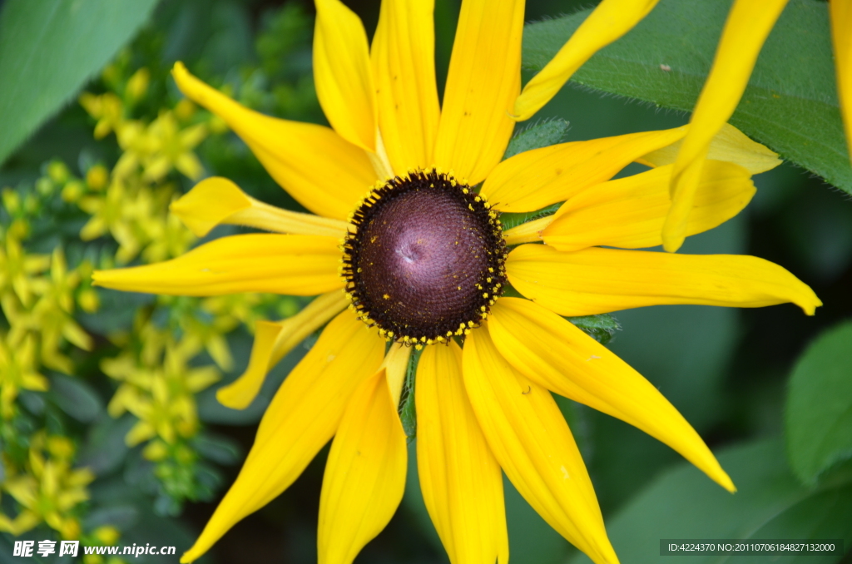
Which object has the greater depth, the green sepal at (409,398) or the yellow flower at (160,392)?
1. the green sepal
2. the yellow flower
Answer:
2.
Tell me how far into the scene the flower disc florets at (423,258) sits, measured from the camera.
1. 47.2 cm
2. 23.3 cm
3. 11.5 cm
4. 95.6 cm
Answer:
3.
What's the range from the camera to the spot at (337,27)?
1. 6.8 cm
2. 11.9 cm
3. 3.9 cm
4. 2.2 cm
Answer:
2.
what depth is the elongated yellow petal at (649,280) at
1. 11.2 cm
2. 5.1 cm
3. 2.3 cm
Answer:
1.
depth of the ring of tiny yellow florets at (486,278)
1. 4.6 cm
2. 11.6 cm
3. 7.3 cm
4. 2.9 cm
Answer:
2.
